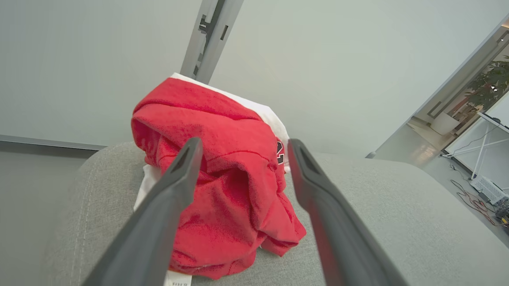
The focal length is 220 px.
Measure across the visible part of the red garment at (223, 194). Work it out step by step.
Actual size ≈ 19.6 cm
Edges: (192, 83), (244, 269)
Size in pixels = sqrt((244 - 192)^2 + (269 - 83)^2) = 193 px
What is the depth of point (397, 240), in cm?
36.5
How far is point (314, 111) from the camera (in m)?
0.784
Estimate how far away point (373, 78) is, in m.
0.760
